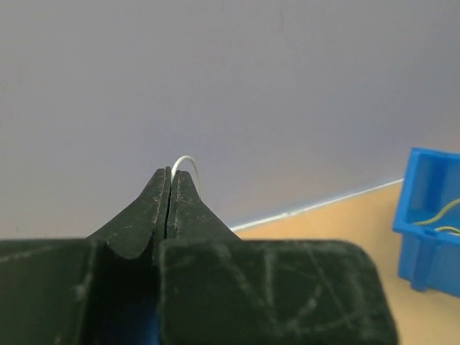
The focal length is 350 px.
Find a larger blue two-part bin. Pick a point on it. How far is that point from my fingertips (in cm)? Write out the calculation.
Where the fingertips would meet: at (173, 175), depth ≈ 14.9 cm
Larger blue two-part bin: at (433, 261), depth ≈ 39.1 cm
Ahead = object depth - fingertip depth = 39.1 - 14.9 = 24.2 cm
Right of the fingertips ≈ 28.8 cm
Down from the fingertips ≈ 12.5 cm
Straight-line distance = √(ahead² + right² + down²) = √(24.2² + 28.8² + 12.5²) = 39.6 cm
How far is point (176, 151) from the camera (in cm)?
48.3
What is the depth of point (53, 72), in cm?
39.4
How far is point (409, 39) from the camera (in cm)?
44.4
